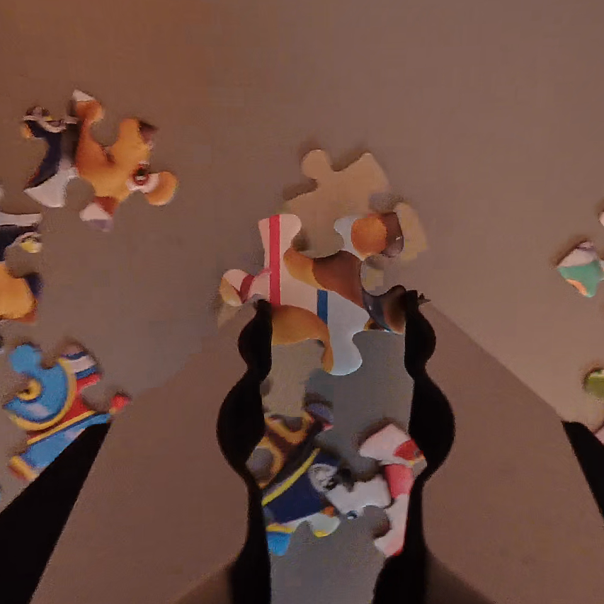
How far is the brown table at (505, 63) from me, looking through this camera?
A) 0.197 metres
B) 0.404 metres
A)
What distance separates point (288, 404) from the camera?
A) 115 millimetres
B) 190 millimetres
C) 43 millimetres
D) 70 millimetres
B)
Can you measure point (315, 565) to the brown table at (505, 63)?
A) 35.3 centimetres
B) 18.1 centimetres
B)
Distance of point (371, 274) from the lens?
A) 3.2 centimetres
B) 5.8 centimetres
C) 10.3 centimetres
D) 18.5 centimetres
D)
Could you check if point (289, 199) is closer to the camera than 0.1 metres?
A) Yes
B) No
B)
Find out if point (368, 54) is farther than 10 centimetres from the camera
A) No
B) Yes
B)
